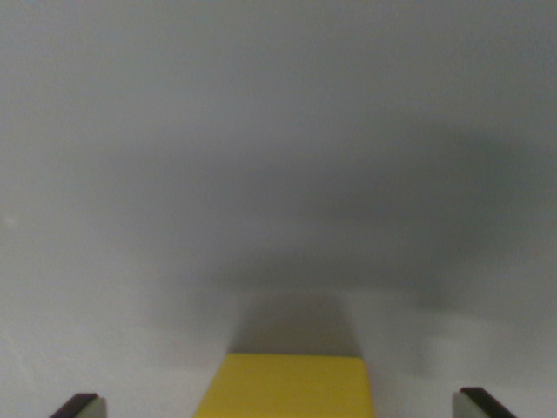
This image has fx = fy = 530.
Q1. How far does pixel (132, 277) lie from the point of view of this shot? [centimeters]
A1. 17.2 centimeters

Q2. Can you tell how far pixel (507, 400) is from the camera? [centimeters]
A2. 17.0 centimeters

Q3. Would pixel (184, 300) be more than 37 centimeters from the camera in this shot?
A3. No

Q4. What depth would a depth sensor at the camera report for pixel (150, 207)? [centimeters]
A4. 16.9 centimeters

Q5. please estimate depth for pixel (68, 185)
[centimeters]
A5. 17.0 centimeters

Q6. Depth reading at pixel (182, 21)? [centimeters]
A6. 16.1 centimeters

